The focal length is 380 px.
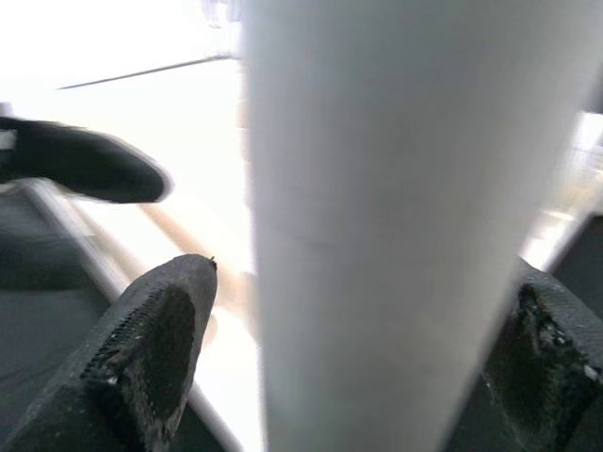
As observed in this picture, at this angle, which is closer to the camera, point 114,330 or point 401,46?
point 401,46

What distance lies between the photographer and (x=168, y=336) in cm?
7.0

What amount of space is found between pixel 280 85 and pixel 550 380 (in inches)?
2.53

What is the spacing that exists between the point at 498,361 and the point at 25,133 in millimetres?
173

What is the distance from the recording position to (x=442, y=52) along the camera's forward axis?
38mm

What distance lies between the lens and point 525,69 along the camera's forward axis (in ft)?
0.128

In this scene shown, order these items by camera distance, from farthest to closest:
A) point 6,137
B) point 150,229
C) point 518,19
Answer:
point 150,229, point 6,137, point 518,19

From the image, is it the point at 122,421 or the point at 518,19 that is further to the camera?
the point at 122,421

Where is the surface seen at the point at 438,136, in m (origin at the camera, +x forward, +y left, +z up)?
(0.043, -0.015, 0.010)

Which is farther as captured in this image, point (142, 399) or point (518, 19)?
point (142, 399)

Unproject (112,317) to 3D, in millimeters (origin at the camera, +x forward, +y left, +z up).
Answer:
(66, 33, -17)

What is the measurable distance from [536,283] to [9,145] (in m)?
0.181

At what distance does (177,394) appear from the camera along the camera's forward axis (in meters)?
0.073

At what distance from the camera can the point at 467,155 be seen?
4.4cm

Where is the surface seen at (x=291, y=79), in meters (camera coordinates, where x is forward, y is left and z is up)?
(0.047, 0.001, 0.018)

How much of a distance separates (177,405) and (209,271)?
30 mm

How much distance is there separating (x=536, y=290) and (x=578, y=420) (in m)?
0.021

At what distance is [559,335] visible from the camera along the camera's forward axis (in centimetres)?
6.2

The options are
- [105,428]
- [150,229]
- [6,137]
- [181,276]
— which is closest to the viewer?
[105,428]

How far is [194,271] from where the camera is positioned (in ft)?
0.279

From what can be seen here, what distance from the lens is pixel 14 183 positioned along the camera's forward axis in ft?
0.504

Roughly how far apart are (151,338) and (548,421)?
0.069m

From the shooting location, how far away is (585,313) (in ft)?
0.220
